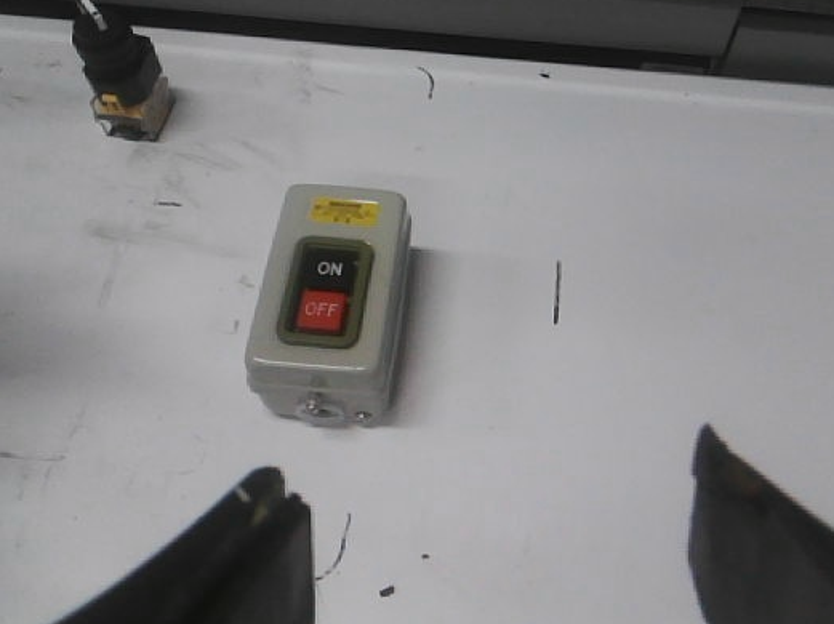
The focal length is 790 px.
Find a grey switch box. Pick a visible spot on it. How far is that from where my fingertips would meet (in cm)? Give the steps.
Where the fingertips would meet: pixel (500, 519), depth: about 11.7 cm
Grey switch box: pixel (322, 344), depth: about 31.3 cm
Ahead = object depth - fingertip depth = 31.3 - 11.7 = 19.6 cm
Right of the fingertips: about -6.6 cm
Down from the fingertips: about -1.5 cm
Distance = sqrt(ahead^2 + right^2 + down^2) = sqrt(19.6^2 + (-6.6)^2 + (-1.5)^2) = 20.7 cm
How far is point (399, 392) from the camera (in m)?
0.36
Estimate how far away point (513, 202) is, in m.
0.42
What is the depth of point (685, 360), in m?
0.38
